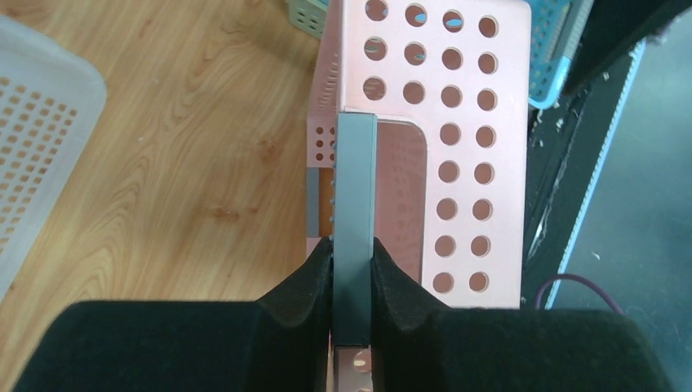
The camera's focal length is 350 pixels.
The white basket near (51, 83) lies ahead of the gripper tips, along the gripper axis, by 19 cm.
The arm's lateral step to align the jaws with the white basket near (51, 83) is 27 cm to the left.
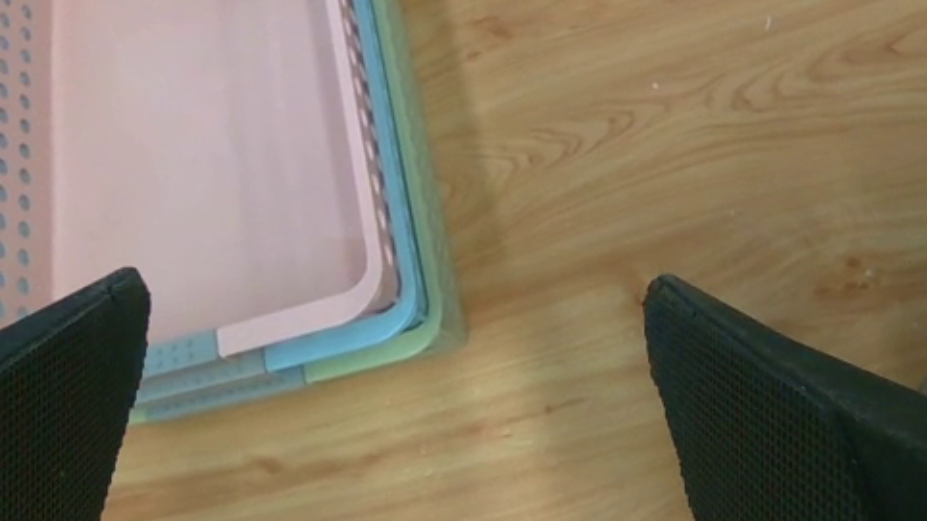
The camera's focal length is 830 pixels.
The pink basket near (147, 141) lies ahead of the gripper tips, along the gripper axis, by 22 cm.
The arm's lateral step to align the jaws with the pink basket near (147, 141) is 14 cm to the left.
